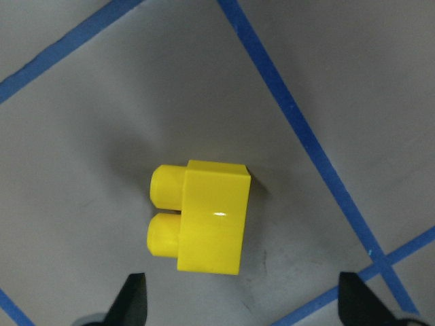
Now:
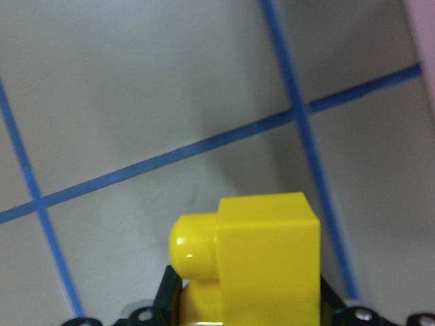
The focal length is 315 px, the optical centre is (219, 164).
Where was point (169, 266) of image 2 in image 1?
moved
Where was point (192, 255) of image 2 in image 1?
moved
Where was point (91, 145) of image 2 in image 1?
out of view
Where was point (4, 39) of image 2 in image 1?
out of view
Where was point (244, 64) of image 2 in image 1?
out of view
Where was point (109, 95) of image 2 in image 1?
out of view
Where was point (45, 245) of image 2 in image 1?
[216, 19]
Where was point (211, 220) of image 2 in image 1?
moved
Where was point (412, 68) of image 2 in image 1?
out of view
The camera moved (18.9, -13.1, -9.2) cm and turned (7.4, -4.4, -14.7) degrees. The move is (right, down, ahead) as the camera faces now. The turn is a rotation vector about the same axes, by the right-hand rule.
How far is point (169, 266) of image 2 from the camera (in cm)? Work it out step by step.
In image 1: it moved, so can't triangulate
Estimated depth ≈ 14.9 cm
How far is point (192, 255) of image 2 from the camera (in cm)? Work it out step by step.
In image 1: it moved, so can't triangulate
Estimated depth ≈ 13.5 cm
